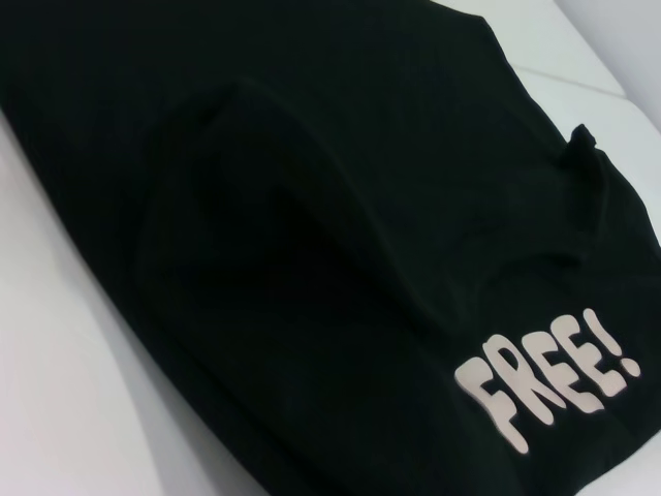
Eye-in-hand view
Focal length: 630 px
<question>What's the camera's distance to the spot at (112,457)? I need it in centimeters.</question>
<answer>19.8 centimeters</answer>
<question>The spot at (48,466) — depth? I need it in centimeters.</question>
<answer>18.5 centimeters</answer>
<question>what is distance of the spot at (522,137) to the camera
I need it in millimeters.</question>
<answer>493 millimeters</answer>
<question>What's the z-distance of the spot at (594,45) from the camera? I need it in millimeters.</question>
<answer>931 millimeters</answer>
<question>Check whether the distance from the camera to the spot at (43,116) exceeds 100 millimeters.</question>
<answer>Yes</answer>
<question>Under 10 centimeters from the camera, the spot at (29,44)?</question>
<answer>No</answer>
